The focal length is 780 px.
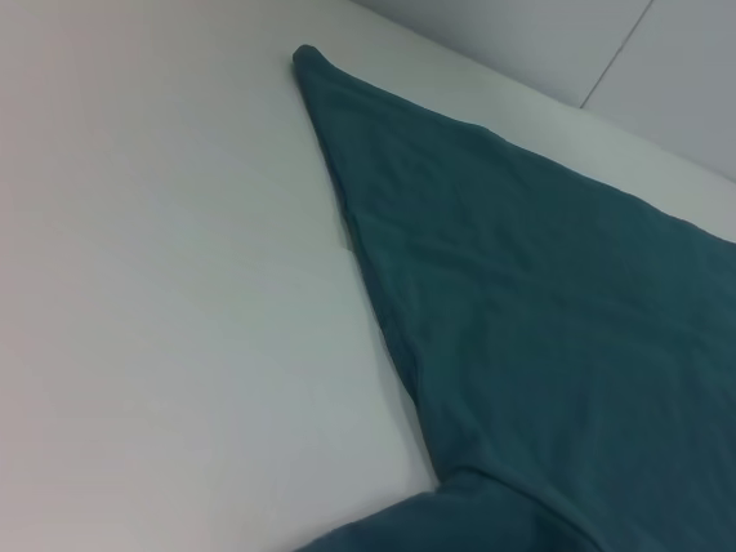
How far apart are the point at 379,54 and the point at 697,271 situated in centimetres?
34.1

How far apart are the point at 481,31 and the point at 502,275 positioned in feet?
1.885

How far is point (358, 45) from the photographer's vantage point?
28.67 inches

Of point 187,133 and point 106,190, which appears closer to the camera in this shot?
point 106,190

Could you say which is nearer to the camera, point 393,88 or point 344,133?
point 344,133

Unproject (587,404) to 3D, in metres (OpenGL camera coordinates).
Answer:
(0.103, -0.060, -0.370)

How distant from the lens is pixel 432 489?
0.907 ft

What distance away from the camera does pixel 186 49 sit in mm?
509

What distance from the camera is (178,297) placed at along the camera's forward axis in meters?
0.294

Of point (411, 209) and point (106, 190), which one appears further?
point (411, 209)

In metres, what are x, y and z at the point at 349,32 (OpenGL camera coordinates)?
(-0.017, 0.231, -0.749)

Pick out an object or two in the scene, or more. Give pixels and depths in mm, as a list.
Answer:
- shirt (580, 326): 442 mm

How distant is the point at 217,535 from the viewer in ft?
0.709

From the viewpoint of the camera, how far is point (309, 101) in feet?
1.734

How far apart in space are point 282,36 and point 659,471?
44.6 cm

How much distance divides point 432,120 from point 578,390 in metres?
0.303

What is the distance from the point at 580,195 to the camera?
653 millimetres

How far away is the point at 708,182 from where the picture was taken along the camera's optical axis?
101.6 centimetres
